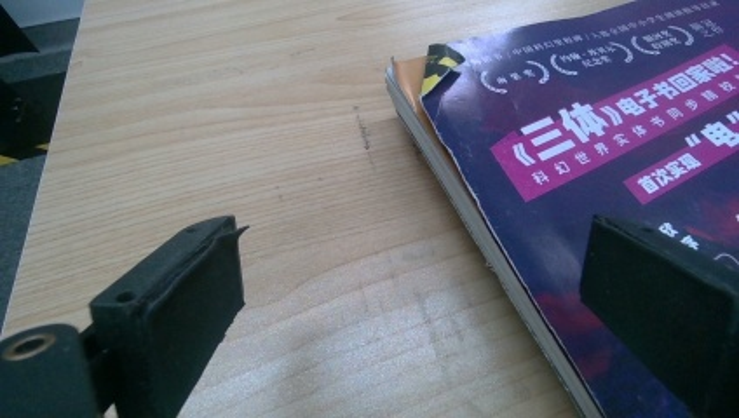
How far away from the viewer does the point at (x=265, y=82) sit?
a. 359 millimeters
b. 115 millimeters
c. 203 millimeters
c.
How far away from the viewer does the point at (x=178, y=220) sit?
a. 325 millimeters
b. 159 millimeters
b.
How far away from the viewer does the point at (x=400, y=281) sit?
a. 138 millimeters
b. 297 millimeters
a.
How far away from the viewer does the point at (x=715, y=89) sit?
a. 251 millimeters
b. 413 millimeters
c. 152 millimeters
c.
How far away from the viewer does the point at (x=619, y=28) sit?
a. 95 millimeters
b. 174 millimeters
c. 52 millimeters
b.
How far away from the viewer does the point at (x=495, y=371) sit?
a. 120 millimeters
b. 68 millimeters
a.
